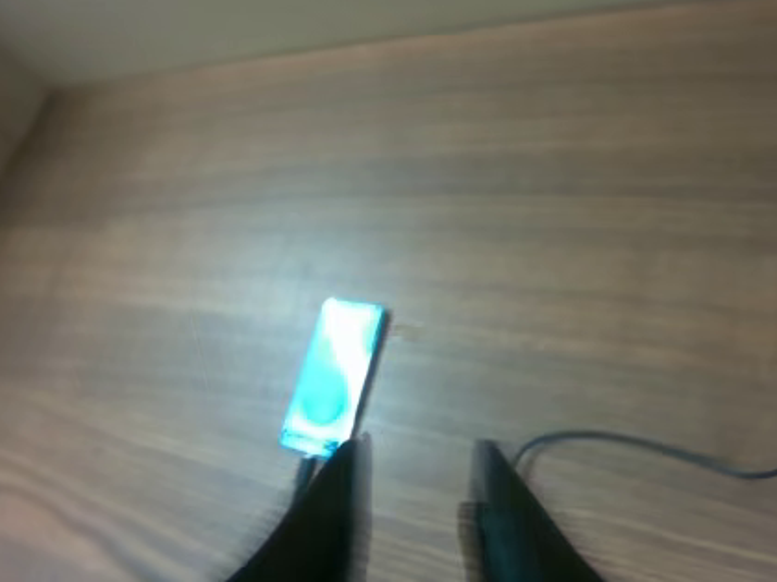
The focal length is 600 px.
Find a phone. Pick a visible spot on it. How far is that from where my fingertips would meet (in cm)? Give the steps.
Where the fingertips would meet: at (418, 467), depth ≈ 9.5 cm
Phone: at (348, 329), depth ≈ 58.0 cm
Ahead = object depth − fingertip depth = 58.0 − 9.5 = 48.5 cm
Right of the fingertips ≈ -6.8 cm
Down from the fingertips ≈ 4.5 cm
Distance = √(ahead² + right² + down²) = √(48.5² + (-6.8)² + 4.5²) = 49.2 cm
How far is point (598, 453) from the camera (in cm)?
45.1
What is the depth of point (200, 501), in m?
0.561
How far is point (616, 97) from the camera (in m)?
0.591
